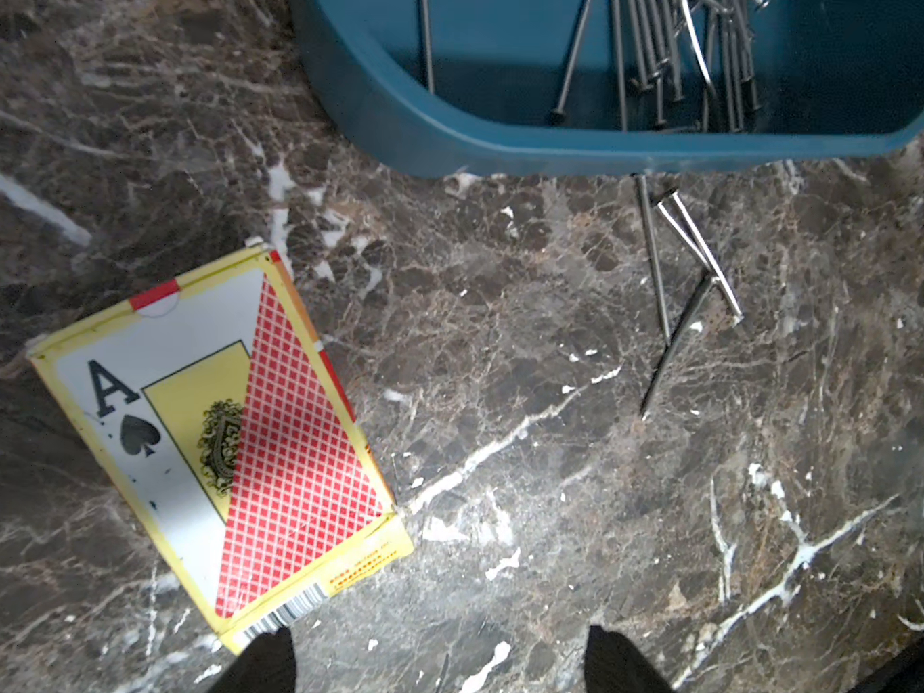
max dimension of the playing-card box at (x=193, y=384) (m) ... 0.101
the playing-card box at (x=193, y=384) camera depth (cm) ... 12.9
